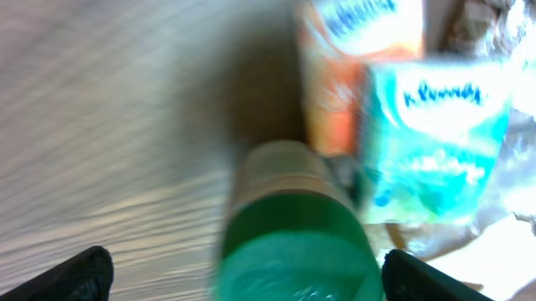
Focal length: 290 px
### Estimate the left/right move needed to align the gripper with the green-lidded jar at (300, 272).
1.8 centimeters right.

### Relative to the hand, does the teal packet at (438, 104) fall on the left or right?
The answer is right.

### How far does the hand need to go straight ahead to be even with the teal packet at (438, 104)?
That'd be 3.7 centimeters.

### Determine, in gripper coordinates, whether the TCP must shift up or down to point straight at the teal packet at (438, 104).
The gripper should go up.

